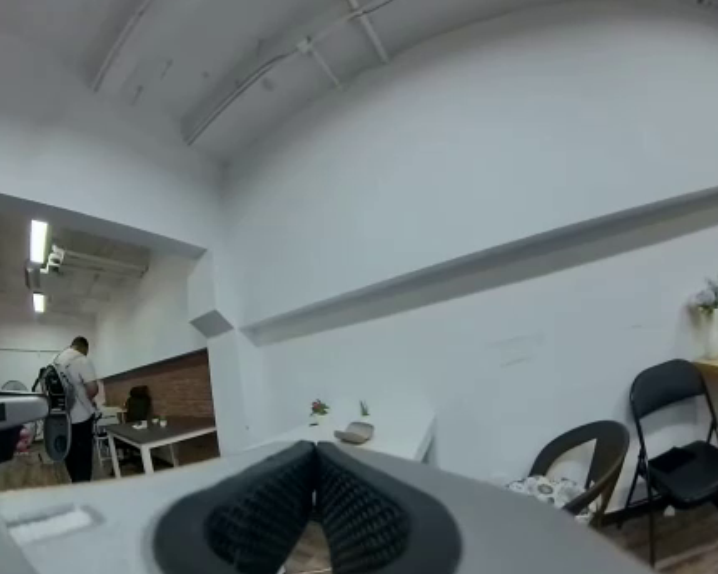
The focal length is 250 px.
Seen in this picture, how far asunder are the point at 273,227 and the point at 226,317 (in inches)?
30.08

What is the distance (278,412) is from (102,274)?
4.405 metres

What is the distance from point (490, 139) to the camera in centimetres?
123.2

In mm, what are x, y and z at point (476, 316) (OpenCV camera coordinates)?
(613, 141, 1273)

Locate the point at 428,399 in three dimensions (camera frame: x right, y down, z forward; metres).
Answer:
(0.389, 0.597, 1.277)

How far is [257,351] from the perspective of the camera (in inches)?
72.45

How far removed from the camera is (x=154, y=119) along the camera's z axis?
5.226 ft

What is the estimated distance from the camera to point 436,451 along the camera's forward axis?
1.194 m

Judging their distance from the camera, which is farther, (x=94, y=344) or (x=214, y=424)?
(x=94, y=344)

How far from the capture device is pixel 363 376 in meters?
1.457

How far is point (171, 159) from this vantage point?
1690 millimetres

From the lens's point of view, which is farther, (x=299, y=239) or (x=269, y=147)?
(x=269, y=147)

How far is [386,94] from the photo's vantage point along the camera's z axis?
5.154ft

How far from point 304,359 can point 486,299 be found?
3.894ft

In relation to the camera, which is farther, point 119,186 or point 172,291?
point 172,291

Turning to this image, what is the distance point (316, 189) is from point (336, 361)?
115.6 cm

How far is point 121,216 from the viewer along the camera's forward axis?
3.979 feet

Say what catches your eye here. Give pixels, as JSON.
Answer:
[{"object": "glasses case", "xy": [354, 434]}]
